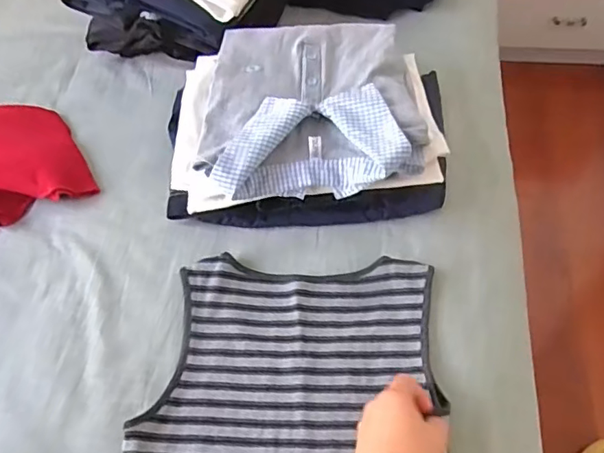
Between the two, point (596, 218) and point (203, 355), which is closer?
point (203, 355)

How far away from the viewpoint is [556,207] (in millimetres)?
1325

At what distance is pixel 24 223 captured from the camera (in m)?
0.686

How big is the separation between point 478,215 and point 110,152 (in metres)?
0.488

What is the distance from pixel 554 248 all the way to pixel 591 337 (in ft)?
0.715

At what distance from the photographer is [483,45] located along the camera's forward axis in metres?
0.853

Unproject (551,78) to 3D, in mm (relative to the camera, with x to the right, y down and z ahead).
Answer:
(674, -399, 1442)

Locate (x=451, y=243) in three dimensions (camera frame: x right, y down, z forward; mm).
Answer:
(172, 19, 619)

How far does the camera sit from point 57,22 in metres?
0.894

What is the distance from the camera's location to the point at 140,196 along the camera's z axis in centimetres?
69.0

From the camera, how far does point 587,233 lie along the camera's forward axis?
128.1 cm

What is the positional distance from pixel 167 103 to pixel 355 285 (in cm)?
39.7

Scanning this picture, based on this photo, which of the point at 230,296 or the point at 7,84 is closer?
the point at 230,296

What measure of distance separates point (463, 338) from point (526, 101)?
1.074 meters

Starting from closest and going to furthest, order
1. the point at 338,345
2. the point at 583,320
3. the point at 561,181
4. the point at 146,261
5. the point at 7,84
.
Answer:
the point at 338,345 < the point at 146,261 < the point at 7,84 < the point at 583,320 < the point at 561,181

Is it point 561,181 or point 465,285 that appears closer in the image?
point 465,285

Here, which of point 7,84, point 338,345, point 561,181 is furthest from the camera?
point 561,181

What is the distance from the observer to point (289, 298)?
0.596 m

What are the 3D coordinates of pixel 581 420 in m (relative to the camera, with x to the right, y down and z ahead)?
(0.545, 0.378, 1.038)

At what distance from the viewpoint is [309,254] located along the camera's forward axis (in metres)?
0.632

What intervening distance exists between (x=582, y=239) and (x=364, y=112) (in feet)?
2.978

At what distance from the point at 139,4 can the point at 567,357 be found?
1.065 metres

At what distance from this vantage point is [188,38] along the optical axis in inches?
30.82
